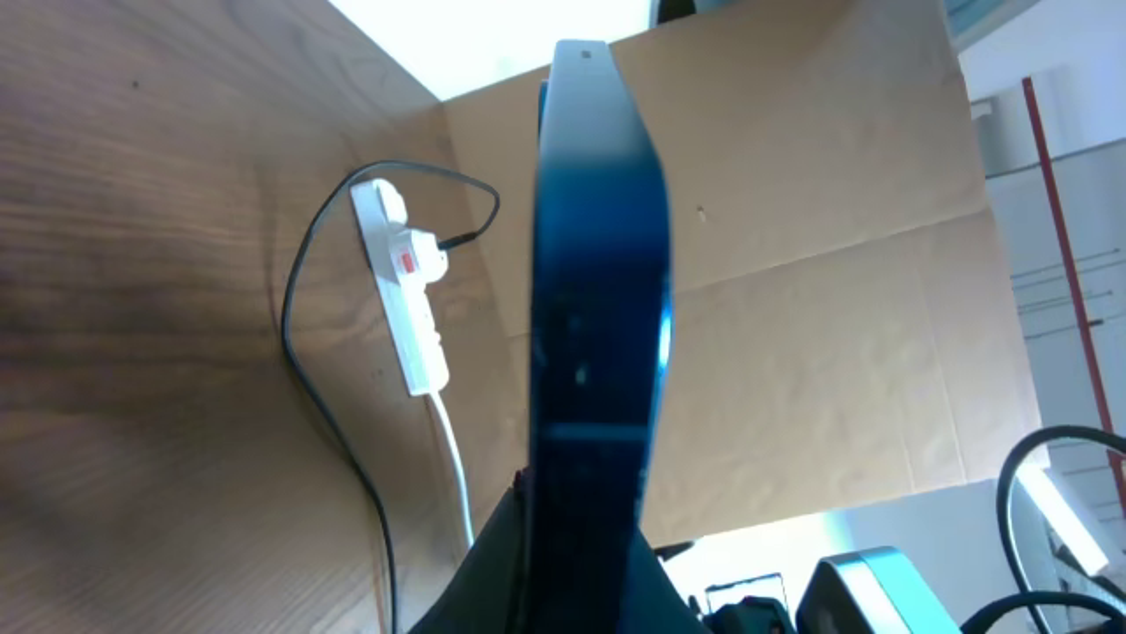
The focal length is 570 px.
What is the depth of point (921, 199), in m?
0.826
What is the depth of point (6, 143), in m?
0.231
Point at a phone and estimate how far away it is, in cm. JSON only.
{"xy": [599, 317], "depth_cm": 5.1}
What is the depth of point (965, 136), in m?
0.807
